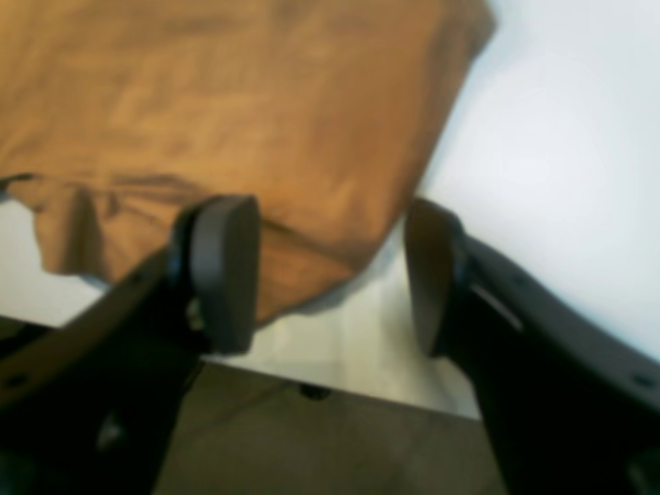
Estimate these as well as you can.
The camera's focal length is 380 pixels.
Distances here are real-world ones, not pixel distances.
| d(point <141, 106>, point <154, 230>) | 6.3 cm |
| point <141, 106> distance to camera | 19.1 cm |
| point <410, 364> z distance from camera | 17.6 cm |
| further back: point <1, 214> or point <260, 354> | Point <1, 214> |
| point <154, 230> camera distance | 19.6 cm |
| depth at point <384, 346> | 17.8 cm |
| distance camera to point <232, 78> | 17.3 cm |
